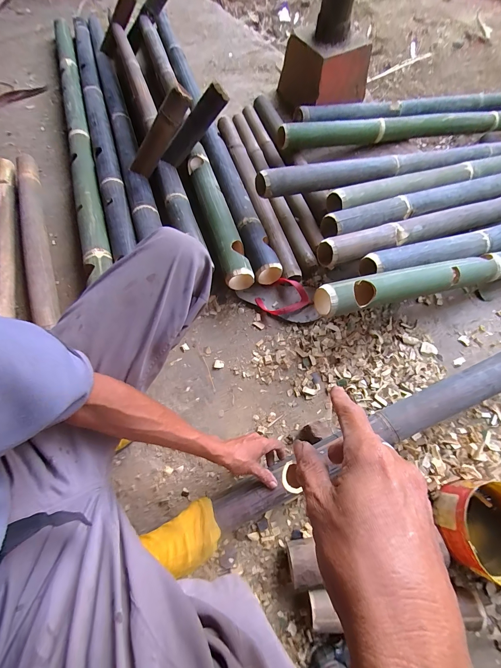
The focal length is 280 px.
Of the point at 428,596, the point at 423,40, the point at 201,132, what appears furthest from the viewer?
the point at 423,40

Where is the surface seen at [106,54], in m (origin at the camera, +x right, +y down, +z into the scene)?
(-0.536, -1.039, 1.048)

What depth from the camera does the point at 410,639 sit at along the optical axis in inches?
4.23

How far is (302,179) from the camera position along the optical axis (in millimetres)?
652

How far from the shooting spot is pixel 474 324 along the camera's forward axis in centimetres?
67.8

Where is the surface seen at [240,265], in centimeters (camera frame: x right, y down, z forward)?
(-2.2, -15.4, 63.0)

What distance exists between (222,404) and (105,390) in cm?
31.9

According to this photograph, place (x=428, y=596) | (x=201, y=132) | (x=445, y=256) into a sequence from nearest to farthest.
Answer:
1. (x=428, y=596)
2. (x=445, y=256)
3. (x=201, y=132)

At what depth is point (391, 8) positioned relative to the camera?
132.5 cm

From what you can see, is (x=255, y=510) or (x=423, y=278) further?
(x=423, y=278)

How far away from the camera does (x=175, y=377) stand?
648 mm

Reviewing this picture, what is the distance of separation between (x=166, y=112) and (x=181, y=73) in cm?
41.5

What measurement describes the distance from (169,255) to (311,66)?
0.893 meters

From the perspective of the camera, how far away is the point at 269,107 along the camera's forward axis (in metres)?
0.887

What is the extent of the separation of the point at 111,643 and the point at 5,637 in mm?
147

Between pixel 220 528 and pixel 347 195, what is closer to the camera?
pixel 220 528

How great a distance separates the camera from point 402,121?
0.828 meters

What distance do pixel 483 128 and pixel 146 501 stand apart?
146.4 centimetres

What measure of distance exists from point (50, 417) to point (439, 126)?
4.041 feet

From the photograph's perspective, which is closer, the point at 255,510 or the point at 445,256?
the point at 255,510

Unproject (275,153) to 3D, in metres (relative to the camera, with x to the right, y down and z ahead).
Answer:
(0.074, -0.527, 0.824)

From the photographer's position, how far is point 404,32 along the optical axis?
1231mm

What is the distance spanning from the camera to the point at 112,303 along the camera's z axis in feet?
1.202
